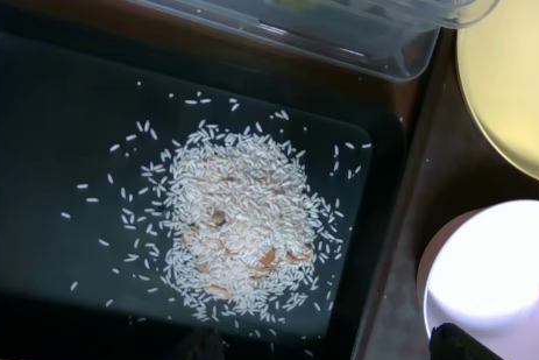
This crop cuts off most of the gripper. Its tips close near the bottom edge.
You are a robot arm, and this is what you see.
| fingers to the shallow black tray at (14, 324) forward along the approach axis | 11.0 cm. |
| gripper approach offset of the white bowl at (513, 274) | 15.5 cm. |
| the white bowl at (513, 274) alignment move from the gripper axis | 13.8 cm right; 9.0 cm down. |
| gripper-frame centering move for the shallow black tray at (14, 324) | 19.6 cm left; 9.7 cm down. |
